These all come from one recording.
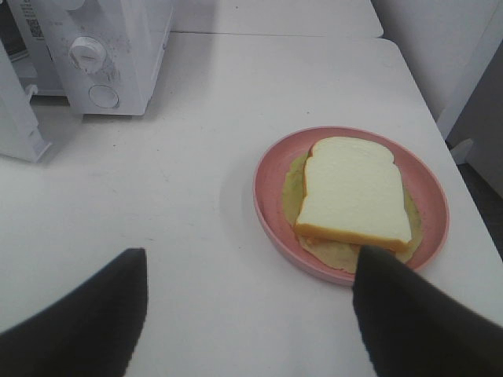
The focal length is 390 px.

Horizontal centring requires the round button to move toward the right.
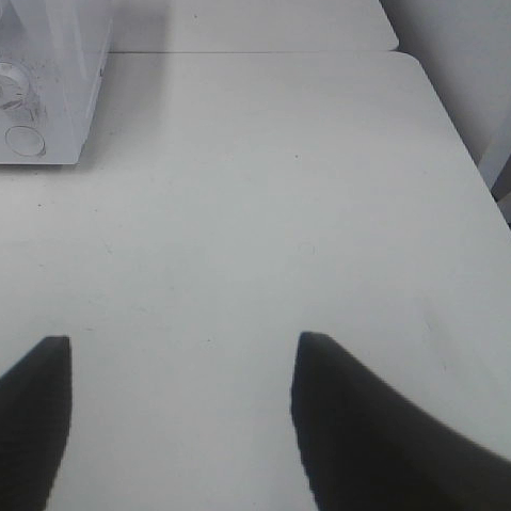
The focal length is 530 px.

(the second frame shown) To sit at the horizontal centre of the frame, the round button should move right.
